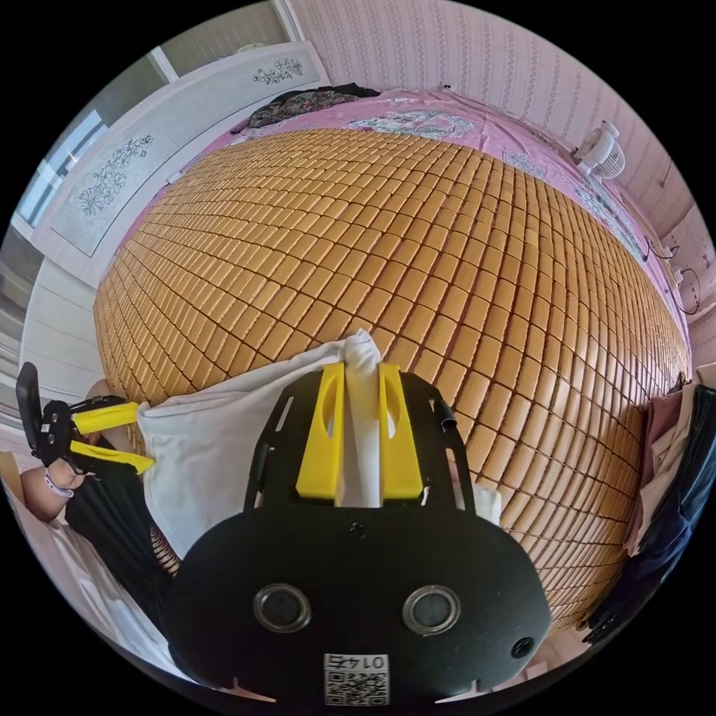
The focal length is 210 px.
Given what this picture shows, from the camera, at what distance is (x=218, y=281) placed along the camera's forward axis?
0.23 meters

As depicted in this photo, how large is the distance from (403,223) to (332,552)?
0.941 feet

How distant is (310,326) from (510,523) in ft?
0.89

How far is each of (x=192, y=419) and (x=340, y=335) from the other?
18.2cm

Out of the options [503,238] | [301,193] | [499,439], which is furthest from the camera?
[301,193]

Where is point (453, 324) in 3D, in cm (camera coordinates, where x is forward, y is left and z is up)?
(18.1, -8.7, 4.0)

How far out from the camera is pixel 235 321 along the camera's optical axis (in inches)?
8.26

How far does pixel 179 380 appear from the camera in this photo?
20.5cm

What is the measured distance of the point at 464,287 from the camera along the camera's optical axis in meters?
0.19

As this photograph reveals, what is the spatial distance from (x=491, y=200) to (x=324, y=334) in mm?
306

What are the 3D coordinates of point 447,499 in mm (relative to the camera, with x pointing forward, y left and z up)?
(54, -27, -41)

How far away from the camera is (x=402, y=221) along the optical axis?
217mm

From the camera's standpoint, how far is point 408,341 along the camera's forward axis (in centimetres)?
18.4

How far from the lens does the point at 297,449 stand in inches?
2.79

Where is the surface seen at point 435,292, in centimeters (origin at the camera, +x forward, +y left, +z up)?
(19.1, -7.5, 7.3)

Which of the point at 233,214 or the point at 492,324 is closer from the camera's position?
the point at 492,324

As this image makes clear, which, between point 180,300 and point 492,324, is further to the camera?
point 180,300

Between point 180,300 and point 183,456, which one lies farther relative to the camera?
point 180,300

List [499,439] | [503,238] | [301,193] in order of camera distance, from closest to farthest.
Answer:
[499,439]
[503,238]
[301,193]

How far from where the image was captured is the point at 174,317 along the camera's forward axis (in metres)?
0.23

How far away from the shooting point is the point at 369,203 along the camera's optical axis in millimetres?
230

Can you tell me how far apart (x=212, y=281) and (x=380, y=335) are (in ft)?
0.79

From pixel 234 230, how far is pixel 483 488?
0.45 metres
